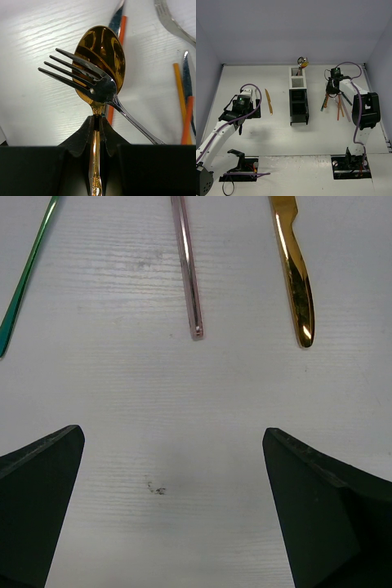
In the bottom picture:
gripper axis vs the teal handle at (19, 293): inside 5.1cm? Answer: nope
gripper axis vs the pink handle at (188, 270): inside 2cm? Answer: yep
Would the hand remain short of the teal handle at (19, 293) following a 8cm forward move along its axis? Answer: yep
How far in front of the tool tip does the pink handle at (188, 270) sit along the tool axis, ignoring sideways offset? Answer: 0.152m forward.
